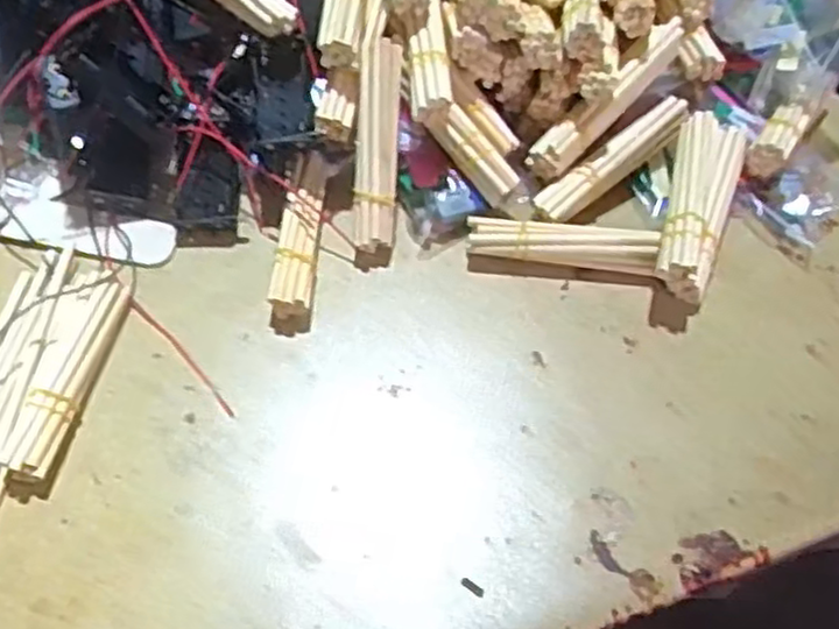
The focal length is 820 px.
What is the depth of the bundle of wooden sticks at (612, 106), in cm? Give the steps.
Endpoints: (682, 24), (532, 174)
Physical size ≈ 11.5 cm
Apparent size = √((682 - 532)² + (174 - 24)²) = 212 px
Distance from the camera = focal length × physical size / apparent size = 820 × 11.5 / 212 = 44.5 cm
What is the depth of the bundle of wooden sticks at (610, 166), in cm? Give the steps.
Endpoints: (538, 216), (688, 104)
Physical size ≈ 10.2 cm
Apparent size = √((688 - 538)² + (216 - 104)²) = 187 px
Distance from the camera = focal length × physical size / apparent size = 820 × 10.2 / 187 = 44.7 cm
